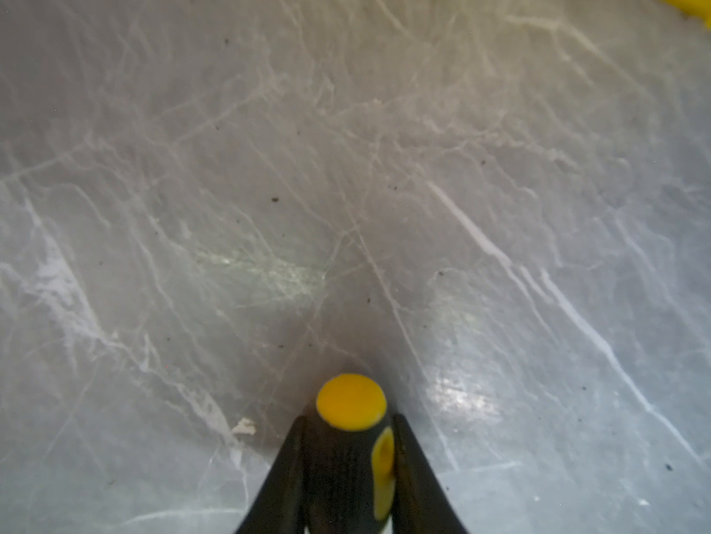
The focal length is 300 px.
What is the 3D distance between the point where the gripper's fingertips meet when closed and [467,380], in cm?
4.0

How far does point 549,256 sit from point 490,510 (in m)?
0.08

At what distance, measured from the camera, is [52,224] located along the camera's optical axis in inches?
3.37

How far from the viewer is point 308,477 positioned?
0.07 meters

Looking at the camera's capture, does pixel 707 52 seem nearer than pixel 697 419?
Yes

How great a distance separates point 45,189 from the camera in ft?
0.28

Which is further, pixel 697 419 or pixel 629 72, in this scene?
pixel 697 419

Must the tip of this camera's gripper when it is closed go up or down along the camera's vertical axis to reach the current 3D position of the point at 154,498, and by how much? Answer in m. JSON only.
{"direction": "down", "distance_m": 0.026}

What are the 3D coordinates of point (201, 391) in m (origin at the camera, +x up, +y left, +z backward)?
(-0.037, 0.049, -0.096)

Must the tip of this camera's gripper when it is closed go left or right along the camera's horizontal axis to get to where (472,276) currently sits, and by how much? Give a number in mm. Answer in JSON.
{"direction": "right", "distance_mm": 36}

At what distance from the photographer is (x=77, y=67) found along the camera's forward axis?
3.05 inches

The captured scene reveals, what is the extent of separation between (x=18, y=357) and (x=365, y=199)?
118 millimetres

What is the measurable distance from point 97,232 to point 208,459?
7.6 centimetres

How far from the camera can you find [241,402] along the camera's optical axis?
9.7 centimetres

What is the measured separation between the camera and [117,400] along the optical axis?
3.81 inches

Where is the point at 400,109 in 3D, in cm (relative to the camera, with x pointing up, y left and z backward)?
(3.9, -1.2, -7.9)

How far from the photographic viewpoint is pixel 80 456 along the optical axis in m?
0.10

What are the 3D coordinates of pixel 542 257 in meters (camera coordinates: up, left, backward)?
(0.003, -0.054, -0.087)

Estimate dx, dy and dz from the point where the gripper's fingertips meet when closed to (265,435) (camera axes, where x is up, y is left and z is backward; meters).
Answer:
(-0.003, 0.028, -0.005)

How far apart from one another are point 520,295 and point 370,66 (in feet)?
0.24

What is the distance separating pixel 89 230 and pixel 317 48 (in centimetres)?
8.0

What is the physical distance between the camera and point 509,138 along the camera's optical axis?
8.0 centimetres

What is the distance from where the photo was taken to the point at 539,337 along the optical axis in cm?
9.2

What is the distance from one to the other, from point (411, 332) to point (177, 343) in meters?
0.07
